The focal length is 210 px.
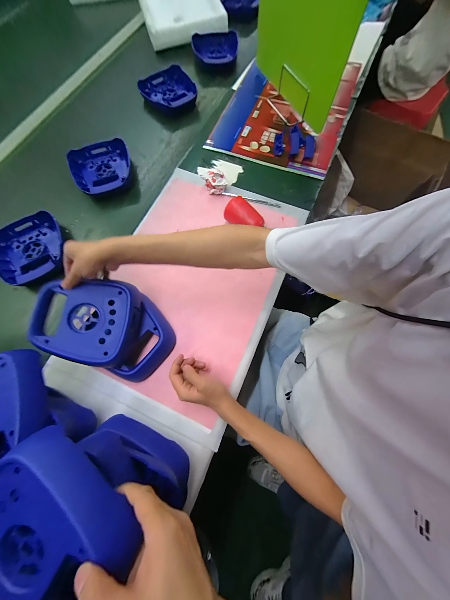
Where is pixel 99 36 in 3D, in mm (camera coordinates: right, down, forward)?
(-583, -1227, 978)

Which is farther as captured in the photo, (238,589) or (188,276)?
(238,589)

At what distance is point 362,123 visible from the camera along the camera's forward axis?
3.073ft

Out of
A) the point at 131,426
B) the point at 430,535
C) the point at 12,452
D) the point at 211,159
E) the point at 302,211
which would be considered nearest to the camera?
the point at 430,535

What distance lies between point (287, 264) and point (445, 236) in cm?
15.6

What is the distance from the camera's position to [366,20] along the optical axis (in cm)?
86.9

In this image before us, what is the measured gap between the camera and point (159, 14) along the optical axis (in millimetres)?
855

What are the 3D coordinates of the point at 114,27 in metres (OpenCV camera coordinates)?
(-0.490, -1.212, 0.935)

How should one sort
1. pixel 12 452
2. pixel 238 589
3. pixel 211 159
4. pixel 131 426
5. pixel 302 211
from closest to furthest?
pixel 12 452, pixel 131 426, pixel 302 211, pixel 211 159, pixel 238 589

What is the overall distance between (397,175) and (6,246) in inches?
60.70

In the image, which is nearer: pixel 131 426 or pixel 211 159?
pixel 131 426

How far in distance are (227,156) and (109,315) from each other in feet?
1.860

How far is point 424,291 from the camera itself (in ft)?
0.680

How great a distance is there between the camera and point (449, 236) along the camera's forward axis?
17.8 centimetres

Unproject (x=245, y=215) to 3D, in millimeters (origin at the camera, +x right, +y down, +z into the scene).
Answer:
(49, -203, 505)

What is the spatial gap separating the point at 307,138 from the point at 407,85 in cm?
94.8

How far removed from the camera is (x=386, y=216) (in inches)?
8.98

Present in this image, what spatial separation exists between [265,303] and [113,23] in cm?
142.1

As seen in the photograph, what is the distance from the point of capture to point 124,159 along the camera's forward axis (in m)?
0.640

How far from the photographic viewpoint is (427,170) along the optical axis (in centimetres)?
96.6

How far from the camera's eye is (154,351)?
0.430 metres

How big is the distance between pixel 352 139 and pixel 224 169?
31.09 inches

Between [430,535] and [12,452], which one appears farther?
[12,452]
